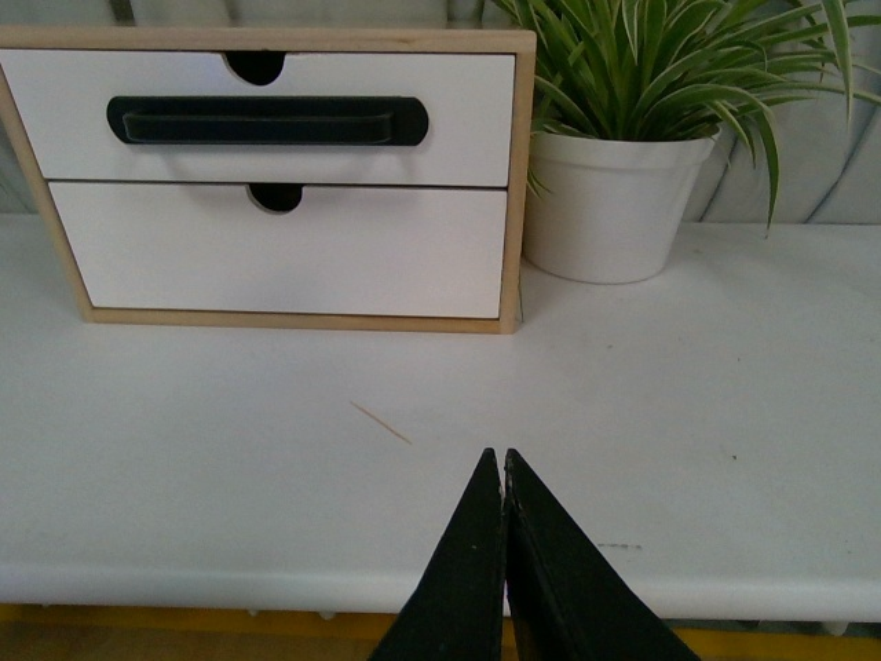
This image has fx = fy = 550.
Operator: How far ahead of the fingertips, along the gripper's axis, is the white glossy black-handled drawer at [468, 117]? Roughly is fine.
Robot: approx. 286 millimetres
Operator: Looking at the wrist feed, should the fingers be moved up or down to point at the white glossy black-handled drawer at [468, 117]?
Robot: up
